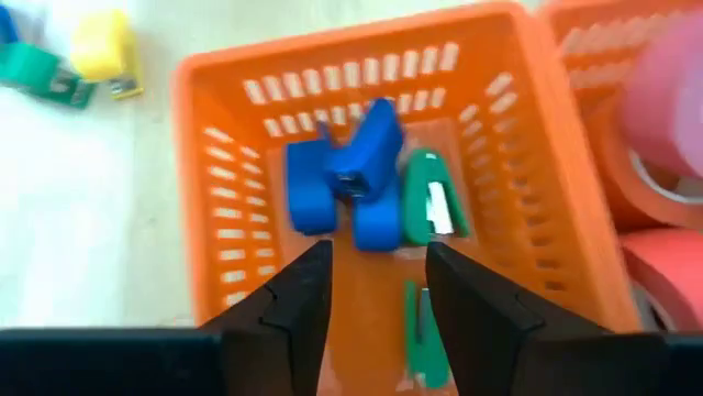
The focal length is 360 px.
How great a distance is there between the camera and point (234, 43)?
0.173m

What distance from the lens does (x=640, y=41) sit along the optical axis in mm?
124

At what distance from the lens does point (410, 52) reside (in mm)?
124

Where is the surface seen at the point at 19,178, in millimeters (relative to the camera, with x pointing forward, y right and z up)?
(166, -155, 9)

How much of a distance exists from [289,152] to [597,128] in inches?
4.91

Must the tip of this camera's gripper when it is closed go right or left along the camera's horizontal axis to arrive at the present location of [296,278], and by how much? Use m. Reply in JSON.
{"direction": "left", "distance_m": 0.022}

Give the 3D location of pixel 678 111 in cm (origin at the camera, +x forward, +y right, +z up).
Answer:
(10.7, 9.9, 2.6)

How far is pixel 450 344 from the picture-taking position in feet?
0.287

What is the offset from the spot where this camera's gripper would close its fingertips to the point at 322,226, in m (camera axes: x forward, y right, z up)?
(0.032, -0.021, 0.008)

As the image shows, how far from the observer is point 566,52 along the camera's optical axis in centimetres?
12.6

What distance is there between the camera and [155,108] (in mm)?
169

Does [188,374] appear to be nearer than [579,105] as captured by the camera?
Yes

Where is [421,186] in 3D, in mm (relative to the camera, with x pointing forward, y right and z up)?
(141, 28, 5)

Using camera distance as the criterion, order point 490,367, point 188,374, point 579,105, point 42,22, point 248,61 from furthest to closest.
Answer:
point 42,22 → point 579,105 → point 248,61 → point 490,367 → point 188,374

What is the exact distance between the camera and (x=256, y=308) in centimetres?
6.5

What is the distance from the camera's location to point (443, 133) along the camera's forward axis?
0.161 metres

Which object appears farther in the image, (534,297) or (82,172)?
(82,172)

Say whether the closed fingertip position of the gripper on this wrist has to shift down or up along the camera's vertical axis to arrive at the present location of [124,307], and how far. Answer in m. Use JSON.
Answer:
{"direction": "down", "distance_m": 0.029}

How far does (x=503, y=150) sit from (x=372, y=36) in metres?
0.061

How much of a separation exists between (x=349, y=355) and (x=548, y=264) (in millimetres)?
86

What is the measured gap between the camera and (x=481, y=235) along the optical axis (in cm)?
15.3

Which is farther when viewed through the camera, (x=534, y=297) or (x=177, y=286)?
(x=177, y=286)

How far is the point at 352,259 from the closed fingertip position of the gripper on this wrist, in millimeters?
47

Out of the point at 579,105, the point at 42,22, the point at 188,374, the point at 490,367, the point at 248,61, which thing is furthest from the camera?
the point at 42,22

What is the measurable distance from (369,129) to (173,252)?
0.338ft

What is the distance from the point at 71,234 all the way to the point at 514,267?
7.54 inches

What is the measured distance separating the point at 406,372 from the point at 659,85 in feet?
0.445
